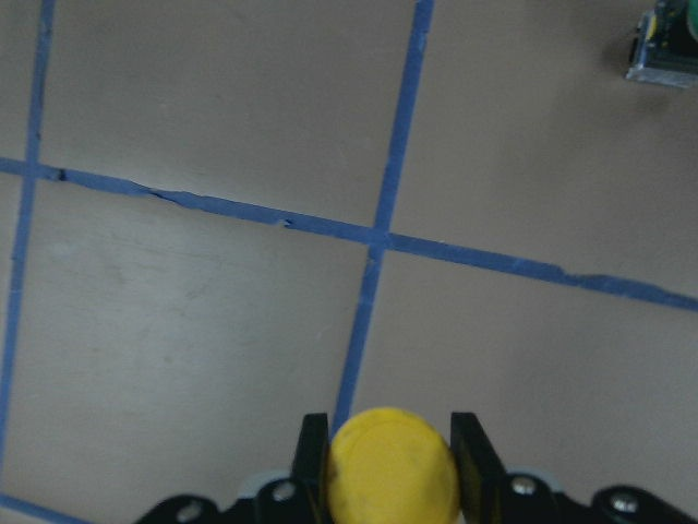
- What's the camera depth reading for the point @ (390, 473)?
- 14.4 cm.
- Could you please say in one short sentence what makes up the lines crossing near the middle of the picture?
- They look like strips of blue tape stuck on the surface.
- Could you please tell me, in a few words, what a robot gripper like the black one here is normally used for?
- Grasping and holding objects.
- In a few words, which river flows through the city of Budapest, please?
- The Danube.
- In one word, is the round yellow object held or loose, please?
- Held
